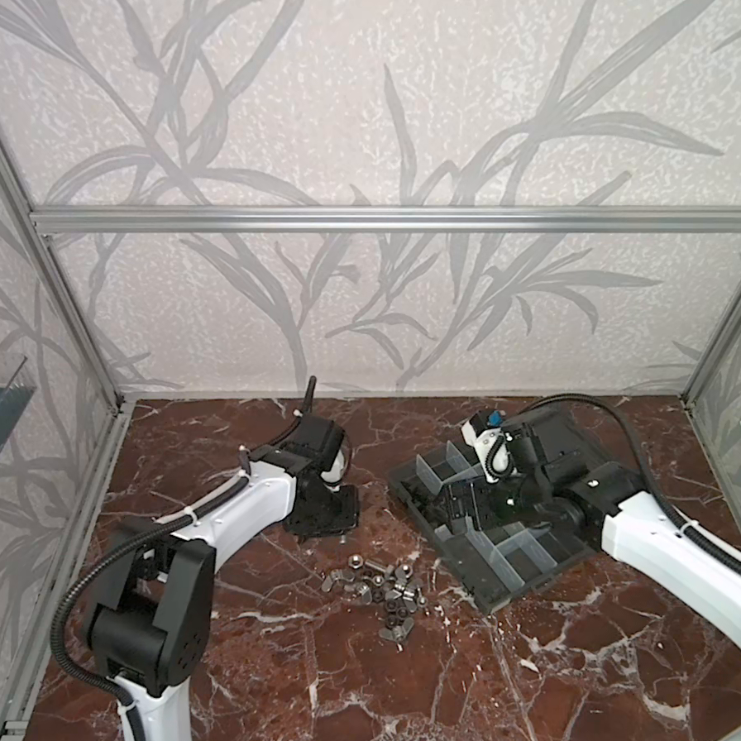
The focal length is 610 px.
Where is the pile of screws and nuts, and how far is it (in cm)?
(390, 587), 96.1 cm
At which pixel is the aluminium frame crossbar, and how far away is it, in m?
(715, 220), 0.965 m
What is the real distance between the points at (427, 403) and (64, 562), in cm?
72.4
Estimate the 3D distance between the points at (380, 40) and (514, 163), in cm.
26.2
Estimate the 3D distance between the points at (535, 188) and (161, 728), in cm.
89.6
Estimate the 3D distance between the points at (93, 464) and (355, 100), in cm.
81.1
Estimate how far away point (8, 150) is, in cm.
88.2
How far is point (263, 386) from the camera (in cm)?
126.9
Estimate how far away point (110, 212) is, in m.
0.961
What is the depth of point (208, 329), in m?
1.157
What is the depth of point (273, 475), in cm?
67.5
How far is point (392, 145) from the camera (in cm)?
90.3
